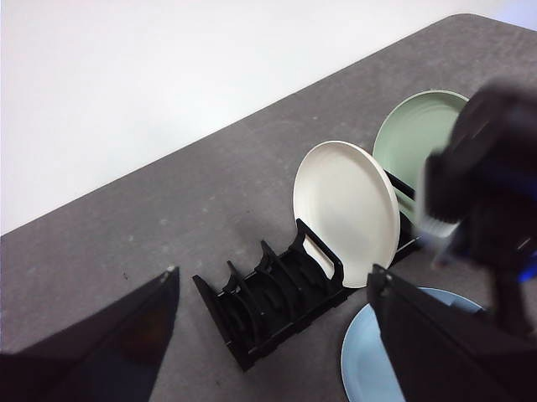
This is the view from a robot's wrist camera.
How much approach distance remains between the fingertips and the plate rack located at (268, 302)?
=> 34.8 centimeters
